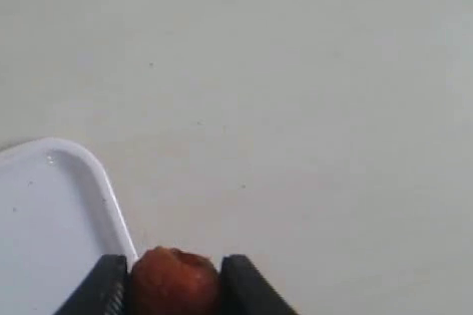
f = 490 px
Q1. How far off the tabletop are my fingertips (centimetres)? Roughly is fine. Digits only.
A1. 15

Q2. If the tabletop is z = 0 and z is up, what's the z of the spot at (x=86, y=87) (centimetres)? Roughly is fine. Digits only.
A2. 0

